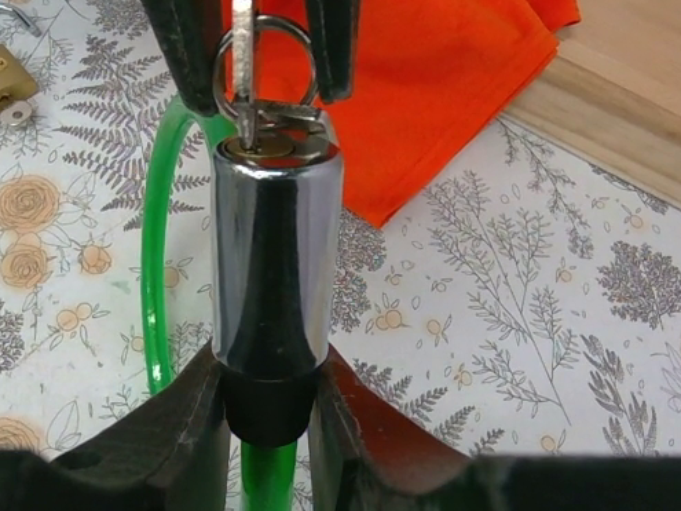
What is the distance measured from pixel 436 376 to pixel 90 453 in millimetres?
285

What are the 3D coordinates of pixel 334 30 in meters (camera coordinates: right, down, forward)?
(-0.001, -0.033, 0.088)

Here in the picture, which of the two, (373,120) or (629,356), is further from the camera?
(373,120)

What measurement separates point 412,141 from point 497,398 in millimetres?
174

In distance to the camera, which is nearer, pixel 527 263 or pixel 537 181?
pixel 527 263

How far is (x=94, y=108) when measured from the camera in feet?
1.229

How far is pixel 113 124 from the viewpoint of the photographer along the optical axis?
1.220ft

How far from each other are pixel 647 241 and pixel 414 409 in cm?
20.2

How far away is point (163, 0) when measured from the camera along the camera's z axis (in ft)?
0.268

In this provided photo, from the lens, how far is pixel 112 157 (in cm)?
36.2

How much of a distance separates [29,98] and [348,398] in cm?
35.8

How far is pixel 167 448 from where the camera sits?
78 millimetres

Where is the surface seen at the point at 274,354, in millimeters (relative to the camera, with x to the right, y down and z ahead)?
(-12, 17, 103)

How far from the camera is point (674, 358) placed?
0.379 metres

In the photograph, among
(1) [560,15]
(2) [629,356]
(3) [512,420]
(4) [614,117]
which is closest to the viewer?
(3) [512,420]

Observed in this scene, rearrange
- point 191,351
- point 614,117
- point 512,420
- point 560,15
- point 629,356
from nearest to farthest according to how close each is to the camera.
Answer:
1. point 191,351
2. point 512,420
3. point 629,356
4. point 614,117
5. point 560,15

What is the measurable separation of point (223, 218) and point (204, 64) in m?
0.024

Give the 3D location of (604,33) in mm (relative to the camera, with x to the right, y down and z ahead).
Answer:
(201, -170, 488)

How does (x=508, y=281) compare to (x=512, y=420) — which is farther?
(x=508, y=281)

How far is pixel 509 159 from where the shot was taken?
0.422 meters

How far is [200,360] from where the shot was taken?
0.123 metres

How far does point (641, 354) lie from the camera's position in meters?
0.376

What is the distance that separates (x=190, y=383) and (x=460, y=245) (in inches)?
11.62
